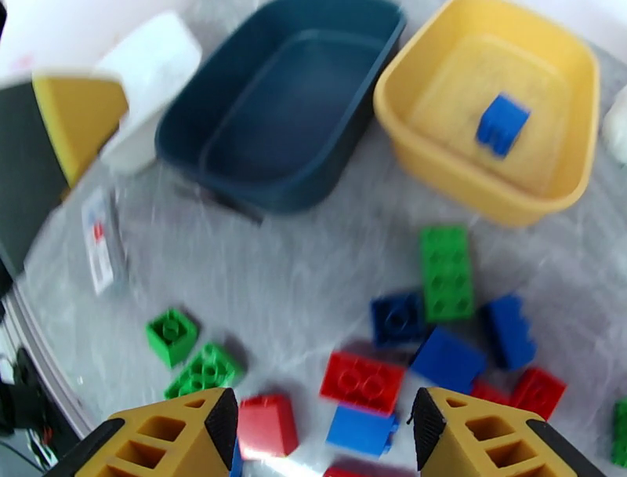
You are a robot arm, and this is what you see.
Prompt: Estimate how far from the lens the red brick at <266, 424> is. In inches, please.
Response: 7.3 in

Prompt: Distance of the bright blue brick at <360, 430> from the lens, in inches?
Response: 7.3 in

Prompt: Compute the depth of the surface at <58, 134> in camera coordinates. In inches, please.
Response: 2.5 in

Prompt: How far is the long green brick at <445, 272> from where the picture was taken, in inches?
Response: 8.1 in

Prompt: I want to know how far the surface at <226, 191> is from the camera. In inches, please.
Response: 8.2 in

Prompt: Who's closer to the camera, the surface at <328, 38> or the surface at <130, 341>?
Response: The surface at <130, 341>

